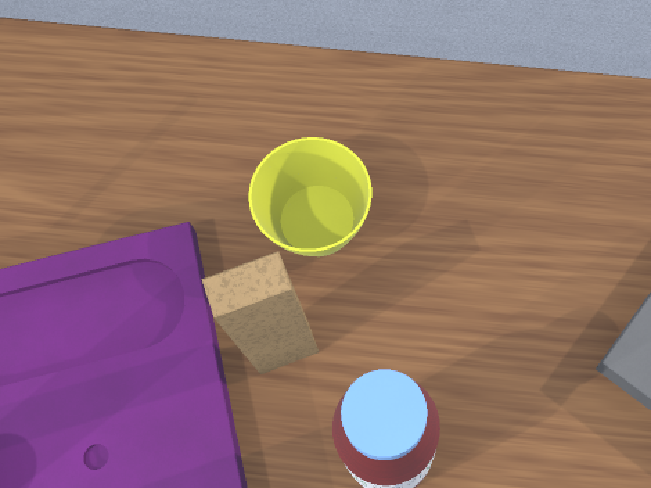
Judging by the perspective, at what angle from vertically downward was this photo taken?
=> ~19 degrees
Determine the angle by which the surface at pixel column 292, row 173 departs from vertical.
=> ~15 degrees
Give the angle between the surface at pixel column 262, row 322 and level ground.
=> ~90 degrees
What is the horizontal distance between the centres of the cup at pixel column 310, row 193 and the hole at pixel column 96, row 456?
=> ~156 mm
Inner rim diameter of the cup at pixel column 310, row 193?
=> ~57 mm
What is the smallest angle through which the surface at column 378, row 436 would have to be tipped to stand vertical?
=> ~90 degrees
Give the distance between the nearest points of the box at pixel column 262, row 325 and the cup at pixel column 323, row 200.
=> ~24 mm
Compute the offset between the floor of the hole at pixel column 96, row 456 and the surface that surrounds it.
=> ~3 mm
